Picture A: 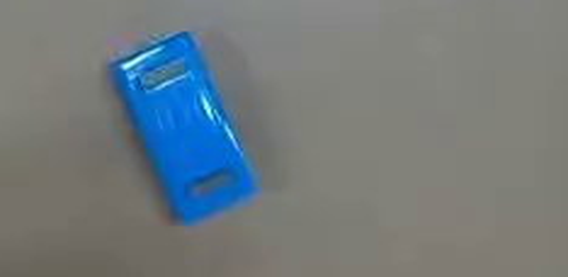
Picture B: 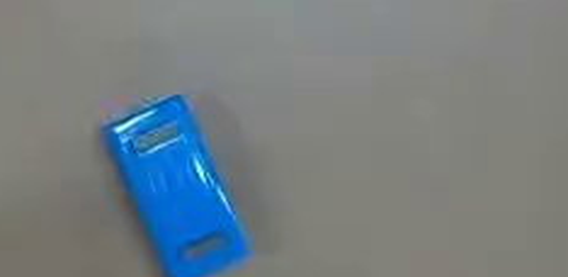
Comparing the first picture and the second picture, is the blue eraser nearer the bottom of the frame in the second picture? yes
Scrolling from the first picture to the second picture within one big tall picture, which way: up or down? up
